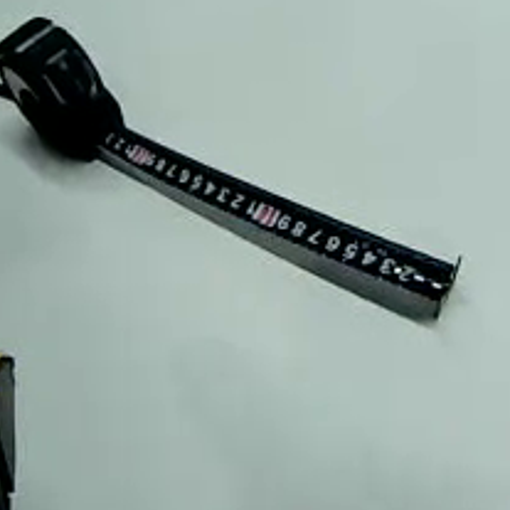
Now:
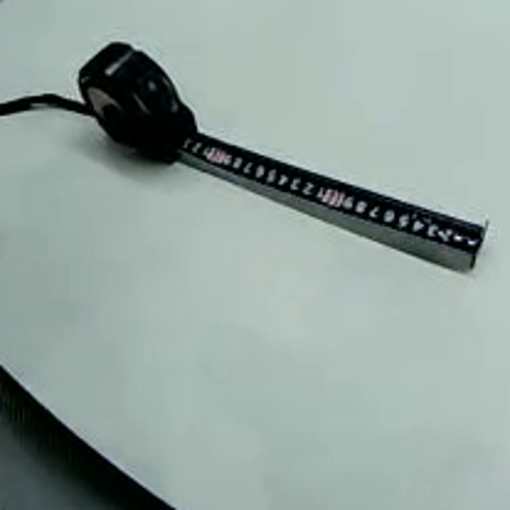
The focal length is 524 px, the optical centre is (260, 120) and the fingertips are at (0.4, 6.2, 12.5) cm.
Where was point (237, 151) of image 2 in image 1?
[161, 151]
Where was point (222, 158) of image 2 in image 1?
[145, 159]
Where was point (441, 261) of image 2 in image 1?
[398, 307]
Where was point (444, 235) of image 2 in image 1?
[402, 273]
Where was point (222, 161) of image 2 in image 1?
[145, 162]
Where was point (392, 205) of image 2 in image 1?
[339, 230]
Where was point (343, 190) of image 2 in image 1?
[279, 206]
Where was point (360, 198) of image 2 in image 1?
[299, 217]
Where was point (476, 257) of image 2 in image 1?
[443, 305]
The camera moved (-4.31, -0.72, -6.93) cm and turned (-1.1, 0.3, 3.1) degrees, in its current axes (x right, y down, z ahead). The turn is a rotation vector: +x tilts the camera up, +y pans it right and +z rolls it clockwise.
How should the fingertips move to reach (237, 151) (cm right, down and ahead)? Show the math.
Match in image 1: (161, 151)
Lens distortion: small
Without the rotation = (161, 151) rotated by (1.1, -0.3, -3.1) degrees = (160, 146)
Shift in x = 160 - 237 = -77 px
Pixels from centre = 160 - 260 = -100 px
Depth = (focal length × move right - pixels from centre × move ahead) / shift = (524 × (-4.31) - (-100) × (-6.93)) / (-77) = (-2258.44 - 693) / (-77) = -2951.44 / (-77) = 38.3 cm
Right of the camera = (x - centre x) × depth / focal length = (237 - 260) × 38.3 / 524 = -1.7 cm
Down from the camera = (y - centre y) × depth / focal length = (151 - 120) × 38.3 / 524 = 2.3 cm
Offset = (right, down, depth) - fingertips = (-1.7, 2.3, 38.3) - (0.4, 6.2, 12.5) = (-2.1, -3.9, 25.8) cm
Would the fingertips close on that exact spot? no
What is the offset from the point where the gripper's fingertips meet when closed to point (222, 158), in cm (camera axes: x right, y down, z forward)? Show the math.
Match in image 1: (145, 159)
Lens distortion: small
Without the rotation = (145, 159) rotated by (1.1, -0.3, -3.1) degrees = (144, 155)
Shift in x = 144 - 222 = -78 px
Pixels from centre = 144 - 260 = -116 px
Depth = (focal length × move right - pixels from centre × move ahead) / shift = (524 × (-4.31) - (-116) × (-6.93)) / (-78) = (-2258.44 - 803.88) / (-78) = -3062.32 / (-78) = 39.3 cm
Right of the camera = (x - centre x) × depth / focal length = (222 - 260) × 39.3 / 524 = -2.8 cm
Down from the camera = (y - centre y) × depth / focal length = (158 - 120) × 39.3 / 524 = 2.8 cm
Offset = (right, down, depth) - fingertips = (-2.8, 2.8, 39.3) - (0.4, 6.2, 12.5) = (-3.2, -3.4, 26.8) cm
Would the fingertips close on that exact spot? no
